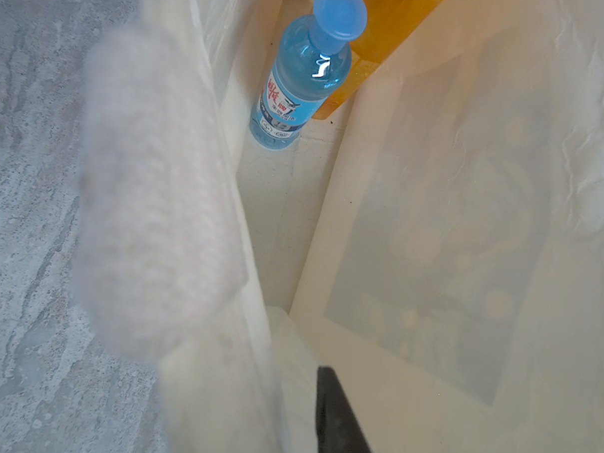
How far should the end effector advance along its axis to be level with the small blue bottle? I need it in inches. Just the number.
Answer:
6.1
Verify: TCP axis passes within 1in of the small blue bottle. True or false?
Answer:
false
